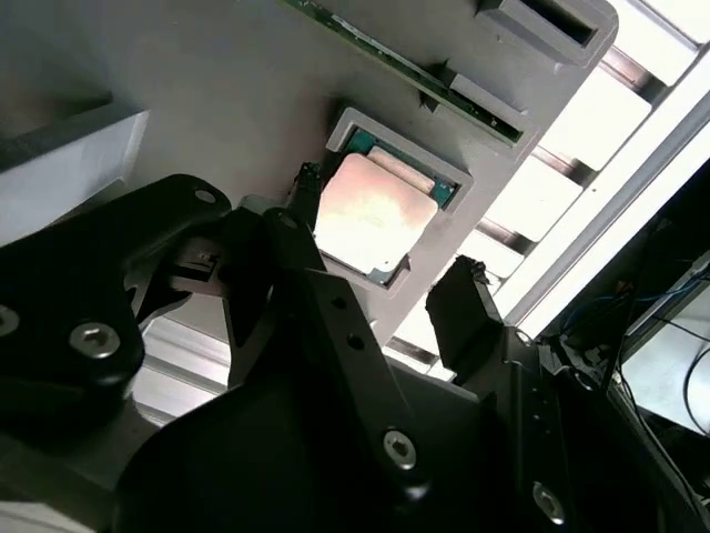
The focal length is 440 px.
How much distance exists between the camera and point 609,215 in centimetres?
20.0

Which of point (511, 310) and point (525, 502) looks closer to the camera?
point (525, 502)

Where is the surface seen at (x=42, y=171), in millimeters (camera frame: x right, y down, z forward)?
(-88, -26, 123)

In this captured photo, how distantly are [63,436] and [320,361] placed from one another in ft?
0.12

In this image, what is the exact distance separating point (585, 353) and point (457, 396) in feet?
4.58

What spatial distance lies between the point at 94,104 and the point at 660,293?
1107 mm

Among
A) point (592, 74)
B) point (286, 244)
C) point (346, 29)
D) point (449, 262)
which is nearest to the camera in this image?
point (286, 244)

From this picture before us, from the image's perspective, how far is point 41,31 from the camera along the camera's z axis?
16.0 centimetres

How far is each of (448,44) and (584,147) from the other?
0.07 m

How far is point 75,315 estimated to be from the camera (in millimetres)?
65

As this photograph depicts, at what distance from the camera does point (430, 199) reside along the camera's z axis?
0.17 m

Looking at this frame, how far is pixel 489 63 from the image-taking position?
16.2 centimetres

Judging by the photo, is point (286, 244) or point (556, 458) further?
point (286, 244)

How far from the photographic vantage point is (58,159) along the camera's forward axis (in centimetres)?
12.8

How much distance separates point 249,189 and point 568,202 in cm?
14.1

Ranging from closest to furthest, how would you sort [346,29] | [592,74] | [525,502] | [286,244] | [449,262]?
[525,502] < [286,244] < [346,29] < [592,74] < [449,262]

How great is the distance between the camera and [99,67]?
0.541 feet

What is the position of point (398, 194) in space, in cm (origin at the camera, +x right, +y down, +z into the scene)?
(1.8, -2.7, 17.2)

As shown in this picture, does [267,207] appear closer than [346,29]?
Yes

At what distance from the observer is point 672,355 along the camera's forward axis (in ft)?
3.75

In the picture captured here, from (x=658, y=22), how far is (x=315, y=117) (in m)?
0.13

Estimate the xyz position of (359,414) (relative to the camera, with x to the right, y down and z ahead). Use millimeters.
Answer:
(1, 22, 65)

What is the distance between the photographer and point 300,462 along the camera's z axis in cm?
6.3
